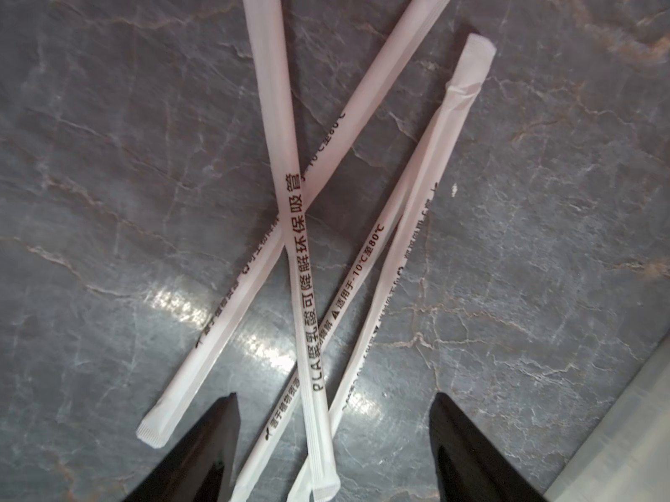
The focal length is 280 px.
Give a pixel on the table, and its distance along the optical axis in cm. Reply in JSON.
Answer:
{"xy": [63, 174], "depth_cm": 10.4}

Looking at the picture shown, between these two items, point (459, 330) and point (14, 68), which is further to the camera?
point (459, 330)

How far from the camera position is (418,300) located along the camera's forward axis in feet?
0.473

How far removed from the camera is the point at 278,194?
11.4 cm

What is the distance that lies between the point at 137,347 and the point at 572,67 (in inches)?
9.14

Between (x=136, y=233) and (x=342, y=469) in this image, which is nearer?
(x=136, y=233)

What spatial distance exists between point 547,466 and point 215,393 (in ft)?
0.714

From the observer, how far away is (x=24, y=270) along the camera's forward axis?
109mm

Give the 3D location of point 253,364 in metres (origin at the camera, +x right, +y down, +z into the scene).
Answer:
(-0.039, 0.051, 0.134)

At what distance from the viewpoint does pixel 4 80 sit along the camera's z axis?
95 mm

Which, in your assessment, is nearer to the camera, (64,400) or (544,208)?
(64,400)

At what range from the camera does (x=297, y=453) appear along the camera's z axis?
0.492ft

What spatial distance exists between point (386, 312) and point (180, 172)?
0.109 meters

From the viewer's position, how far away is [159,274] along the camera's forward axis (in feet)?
0.388

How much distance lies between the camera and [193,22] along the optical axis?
0.102 metres

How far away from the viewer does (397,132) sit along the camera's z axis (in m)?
0.123

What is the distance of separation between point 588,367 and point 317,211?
0.632ft

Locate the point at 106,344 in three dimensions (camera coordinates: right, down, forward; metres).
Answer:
(-0.098, 0.037, 0.120)
